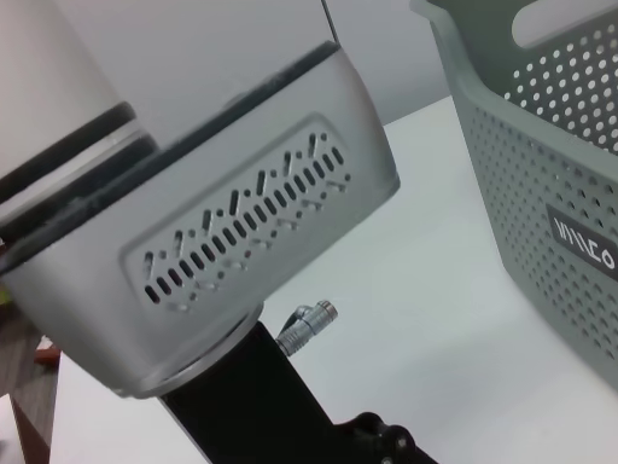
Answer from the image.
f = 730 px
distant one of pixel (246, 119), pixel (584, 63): pixel (584, 63)
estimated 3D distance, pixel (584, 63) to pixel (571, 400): 22.5 cm
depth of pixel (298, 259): 22.4 cm
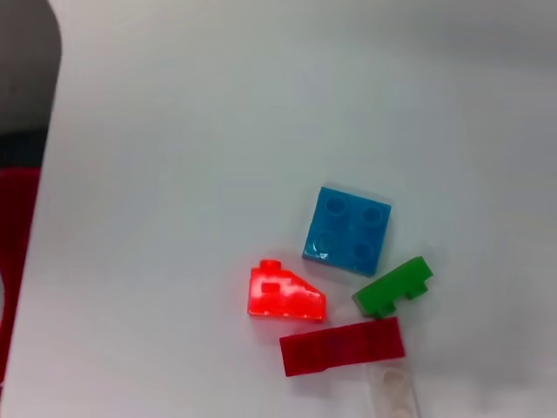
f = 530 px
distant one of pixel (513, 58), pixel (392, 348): pixel (513, 58)
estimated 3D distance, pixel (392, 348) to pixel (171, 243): 10.4 cm
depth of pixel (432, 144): 24.3 cm
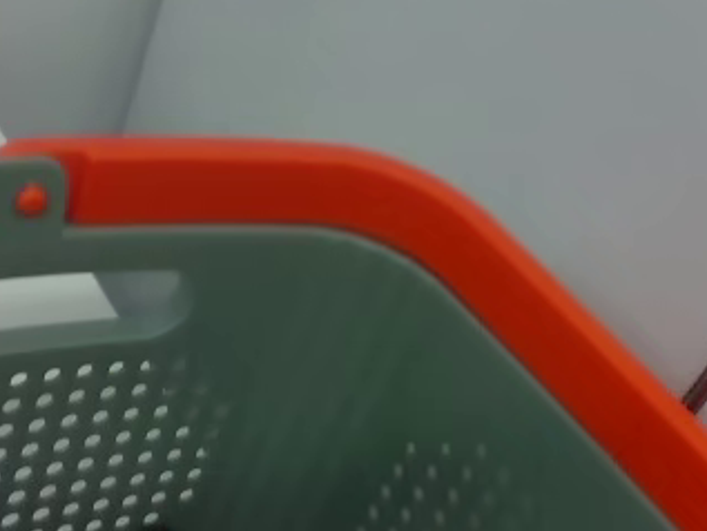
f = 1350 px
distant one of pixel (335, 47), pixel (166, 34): pixel (166, 34)
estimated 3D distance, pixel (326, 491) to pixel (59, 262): 14.5 cm
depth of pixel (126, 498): 43.4 cm
